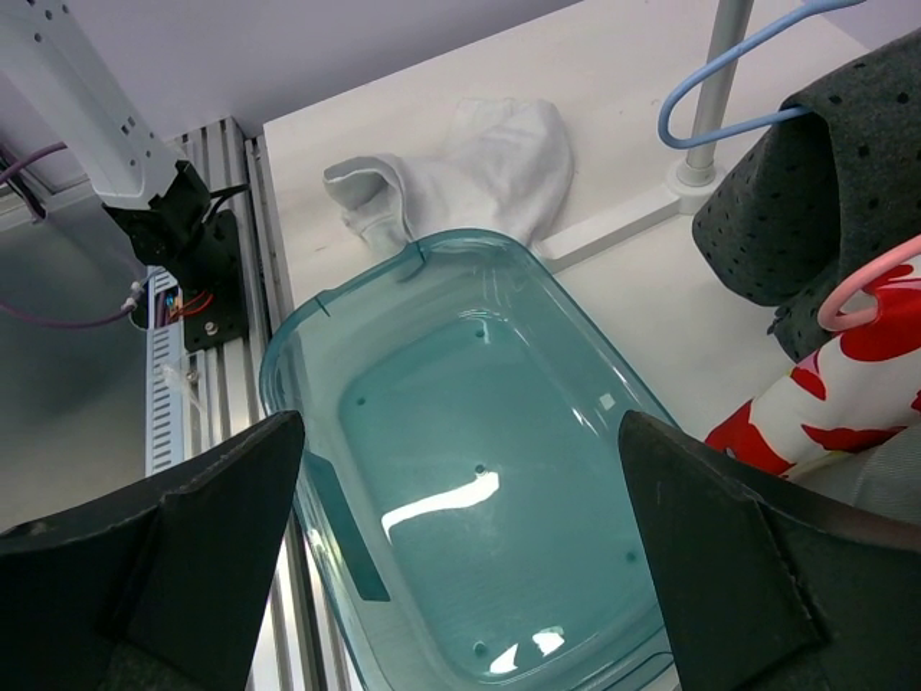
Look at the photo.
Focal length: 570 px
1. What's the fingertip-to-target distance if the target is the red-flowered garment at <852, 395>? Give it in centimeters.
The Euclidean distance from the gripper fingertips to the red-flowered garment at <852, 395> is 13.5 cm.
